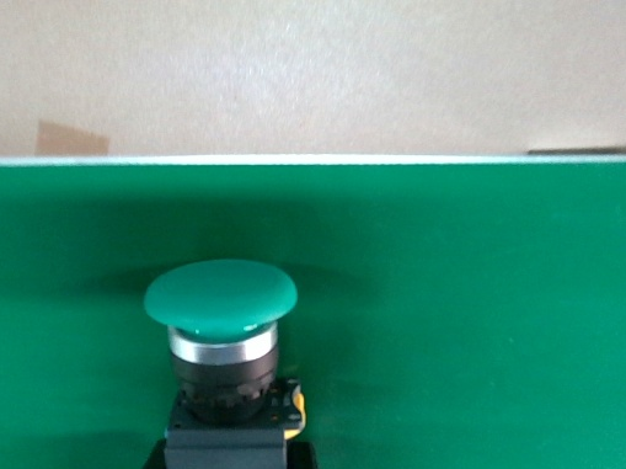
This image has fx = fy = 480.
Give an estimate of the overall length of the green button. 3.9 cm
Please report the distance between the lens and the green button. 12.2 cm
